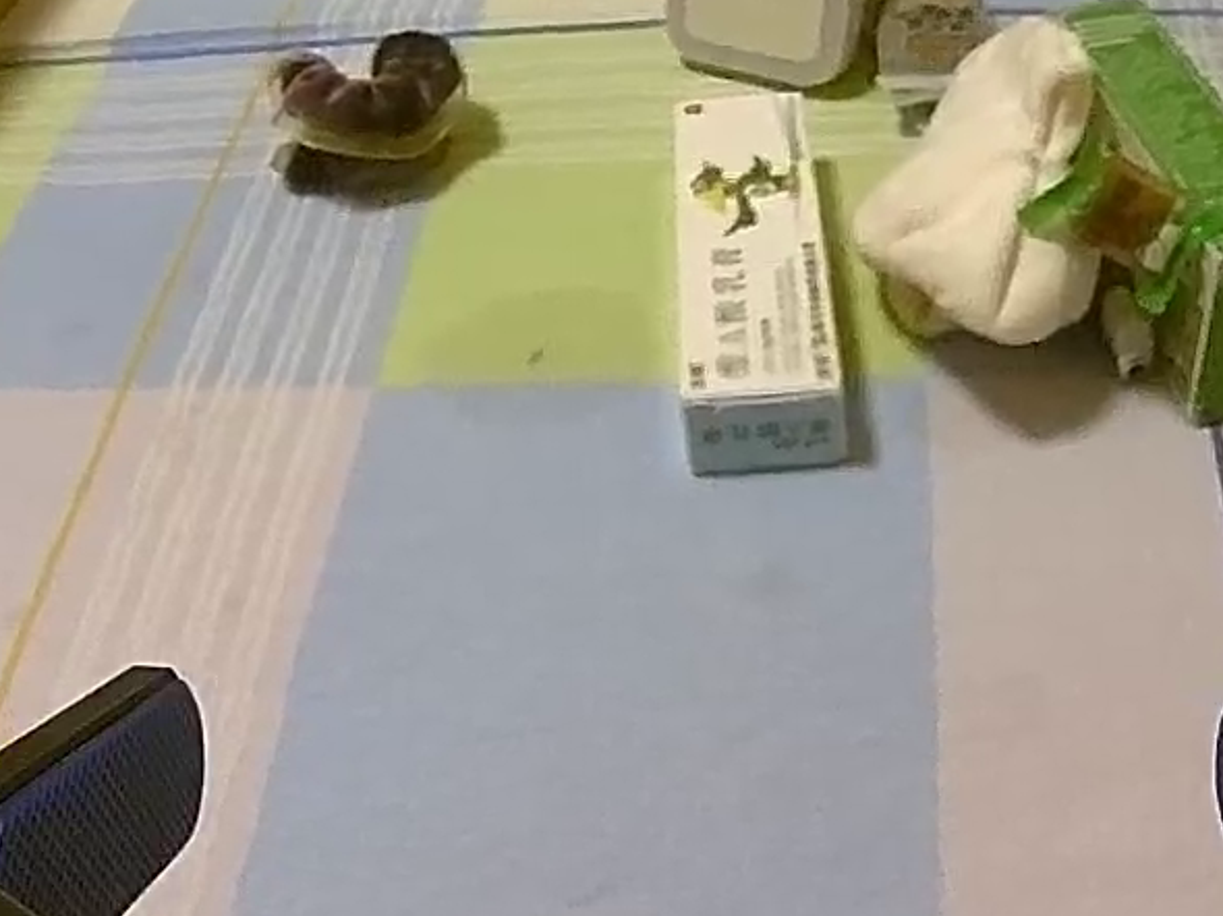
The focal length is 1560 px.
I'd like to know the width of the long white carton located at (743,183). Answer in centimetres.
3.9 cm

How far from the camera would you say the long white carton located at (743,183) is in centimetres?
43.5 cm

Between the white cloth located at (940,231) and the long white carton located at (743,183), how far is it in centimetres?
7.2 cm

